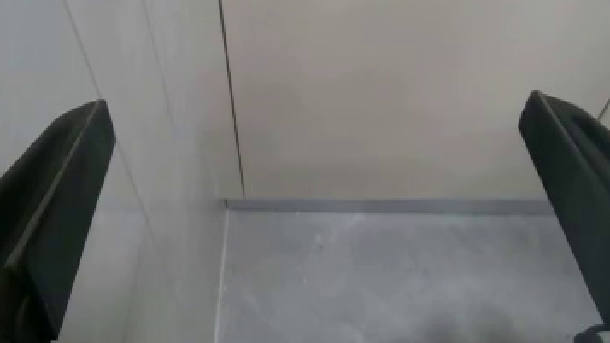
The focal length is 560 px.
* **camera depth of the grey floor located at (417, 306) (centimetres):** 75.8
* **camera depth of the surface at (428, 144) (centimetres):** 64.5
* **camera depth of the surface at (226, 323) (centimetres):** 72.3
* **camera depth of the surface at (139, 261) (centimetres):** 36.3
* **camera depth of the surface at (96, 299) (centimetres):** 29.1
* **camera depth of the surface at (504, 139) (centimetres):** 64.5
* **camera range to the surface at (453, 60) (centimetres):** 54.1
* **the surface at (298, 308) depth value (centimetres):** 74.5
